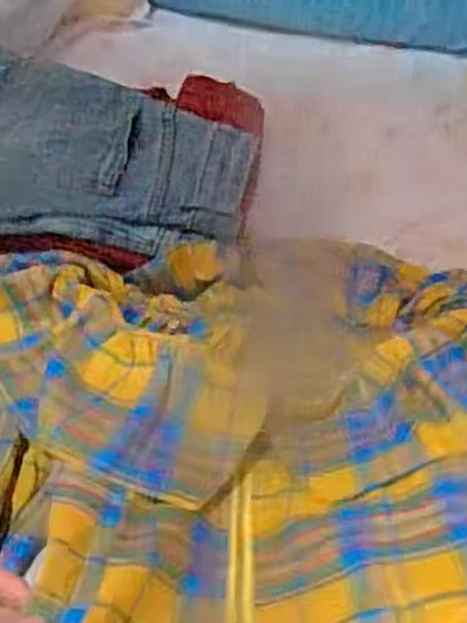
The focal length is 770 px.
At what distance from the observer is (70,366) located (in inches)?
21.28

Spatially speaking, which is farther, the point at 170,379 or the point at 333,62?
the point at 333,62

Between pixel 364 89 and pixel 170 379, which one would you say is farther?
pixel 364 89

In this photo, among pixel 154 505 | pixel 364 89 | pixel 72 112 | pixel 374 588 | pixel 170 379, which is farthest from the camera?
pixel 364 89

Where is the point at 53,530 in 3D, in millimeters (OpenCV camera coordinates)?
(-99, 122, 424)

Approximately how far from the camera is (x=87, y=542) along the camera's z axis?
429mm

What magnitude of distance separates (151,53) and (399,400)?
563 mm

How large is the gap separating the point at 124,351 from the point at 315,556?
0.20 m

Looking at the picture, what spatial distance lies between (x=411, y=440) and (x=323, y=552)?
0.10 meters

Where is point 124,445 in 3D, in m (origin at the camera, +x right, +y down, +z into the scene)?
(-0.069, 0.087, 0.495)

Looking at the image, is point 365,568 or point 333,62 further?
point 333,62

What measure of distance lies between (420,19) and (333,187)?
278 millimetres

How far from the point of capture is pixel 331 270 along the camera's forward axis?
2.286 ft

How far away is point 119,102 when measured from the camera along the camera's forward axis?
29.04 inches

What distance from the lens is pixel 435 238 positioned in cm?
73.9

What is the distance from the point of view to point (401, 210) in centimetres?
76.1

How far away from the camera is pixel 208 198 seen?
0.68 metres

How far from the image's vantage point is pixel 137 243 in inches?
25.46

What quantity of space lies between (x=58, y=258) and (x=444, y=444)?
33.4cm

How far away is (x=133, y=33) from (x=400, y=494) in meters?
0.67

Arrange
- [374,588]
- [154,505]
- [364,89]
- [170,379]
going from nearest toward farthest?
[374,588]
[154,505]
[170,379]
[364,89]

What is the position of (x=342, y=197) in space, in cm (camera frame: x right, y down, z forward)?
(10.8, -11.1, 76.9)

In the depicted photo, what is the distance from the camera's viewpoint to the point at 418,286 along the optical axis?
68.6cm
